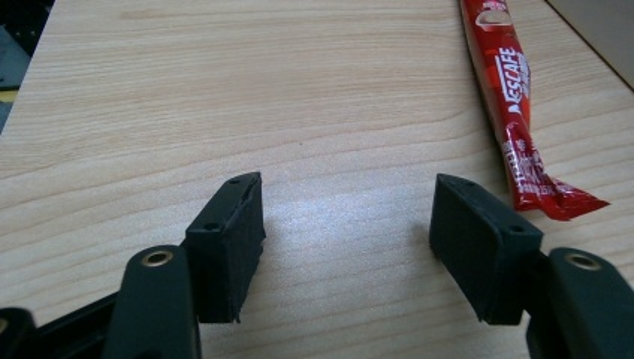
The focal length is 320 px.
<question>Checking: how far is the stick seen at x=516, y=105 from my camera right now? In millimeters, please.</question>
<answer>Maybe 118 millimeters.</answer>
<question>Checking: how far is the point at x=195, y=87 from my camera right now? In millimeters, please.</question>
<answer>Maybe 142 millimeters.</answer>
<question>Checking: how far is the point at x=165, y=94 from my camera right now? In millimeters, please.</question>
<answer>Maybe 139 millimeters.</answer>
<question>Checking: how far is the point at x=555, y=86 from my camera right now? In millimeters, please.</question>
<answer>Maybe 146 millimeters.</answer>
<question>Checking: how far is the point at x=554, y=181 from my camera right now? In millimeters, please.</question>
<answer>Maybe 91 millimeters.</answer>
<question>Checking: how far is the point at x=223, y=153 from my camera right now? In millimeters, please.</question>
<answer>Maybe 125 millimeters.</answer>
